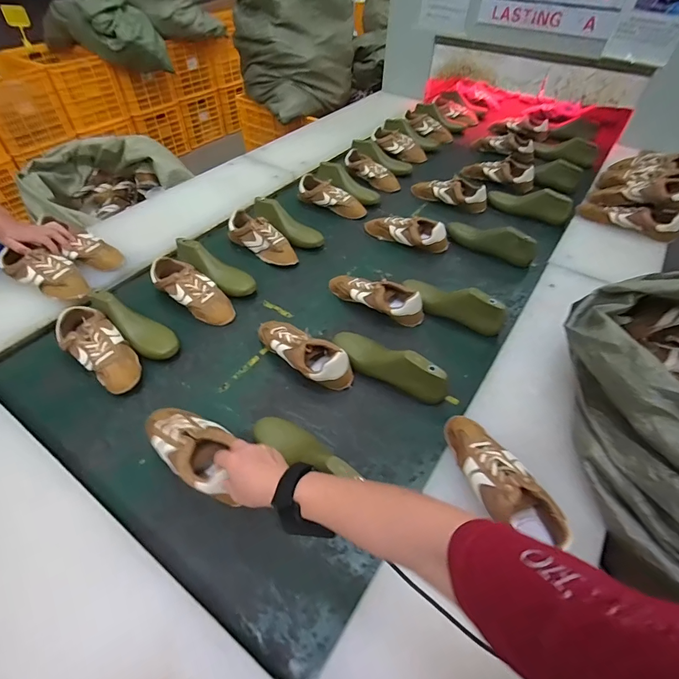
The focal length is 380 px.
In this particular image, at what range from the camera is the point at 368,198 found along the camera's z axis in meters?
1.233

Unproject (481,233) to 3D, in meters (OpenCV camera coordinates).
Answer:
(0.391, -0.292, 1.058)

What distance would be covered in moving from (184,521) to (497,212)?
1.237 metres

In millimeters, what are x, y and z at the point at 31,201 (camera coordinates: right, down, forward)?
(-1042, -465, 1294)

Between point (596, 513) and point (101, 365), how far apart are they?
87.8 centimetres

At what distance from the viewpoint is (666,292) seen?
0.609 metres

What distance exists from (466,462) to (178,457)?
42.7 centimetres

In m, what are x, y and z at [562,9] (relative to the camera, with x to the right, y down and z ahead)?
(0.811, -1.202, 1.392)

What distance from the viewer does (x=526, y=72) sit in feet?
5.044

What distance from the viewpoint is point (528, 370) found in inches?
28.41

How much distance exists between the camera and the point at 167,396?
0.752 metres

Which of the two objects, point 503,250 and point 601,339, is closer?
point 601,339

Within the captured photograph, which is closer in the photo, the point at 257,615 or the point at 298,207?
the point at 257,615

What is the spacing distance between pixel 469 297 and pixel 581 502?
1.433 feet

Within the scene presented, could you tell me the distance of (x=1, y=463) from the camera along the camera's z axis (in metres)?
0.613

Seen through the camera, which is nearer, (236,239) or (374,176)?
(236,239)

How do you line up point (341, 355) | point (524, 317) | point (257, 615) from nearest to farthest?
1. point (257, 615)
2. point (341, 355)
3. point (524, 317)

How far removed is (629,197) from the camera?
106.7 centimetres

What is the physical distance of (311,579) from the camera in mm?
552

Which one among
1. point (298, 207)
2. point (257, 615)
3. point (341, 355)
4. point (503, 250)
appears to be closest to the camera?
point (257, 615)

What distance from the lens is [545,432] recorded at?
25.05 inches

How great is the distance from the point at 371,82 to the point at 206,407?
2.100 m

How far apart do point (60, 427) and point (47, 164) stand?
1.239 meters
